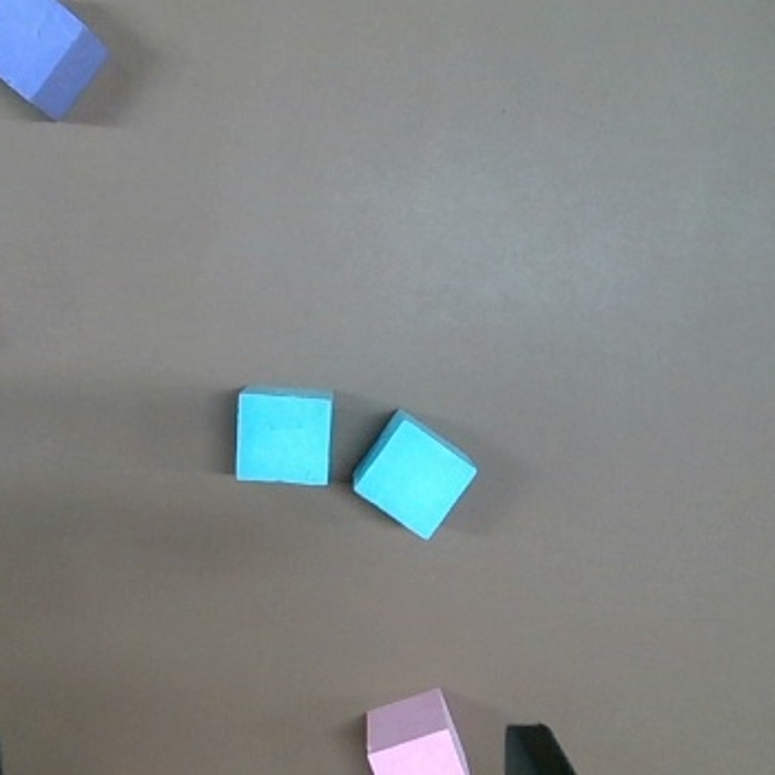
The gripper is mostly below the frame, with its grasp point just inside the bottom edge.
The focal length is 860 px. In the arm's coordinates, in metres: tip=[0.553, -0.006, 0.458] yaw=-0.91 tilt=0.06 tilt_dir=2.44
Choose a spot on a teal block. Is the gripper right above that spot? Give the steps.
Teal block: pixel (412, 472)
Spot straight below the gripper: (329, 437)
Gap right in the picture ≈ 0.054 m
Gap up in the picture ≈ -0.025 m
Picture right, in the arm's axes = (cos(yaw), sin(yaw)) = (cos(-0.91), sin(-0.91)) = (0.614, -0.790)
Picture up, in the arm's axes = (-sin(yaw), cos(yaw)) = (0.790, 0.614)
Move = gap right × picture right + gap up × picture up = 0.054 × (0.614, -0.790) + (-0.025) × (0.790, 0.614) = (0.013, -0.058) m
New position = tip + move = (0.553, -0.006) + (0.013, -0.058) = (0.566, -0.064) m
Distance to move = √(0.013² + (-0.058)²) = 0.059 m
Lined up (within 0.02 m)? 0.059 ≥ 0.02, so no
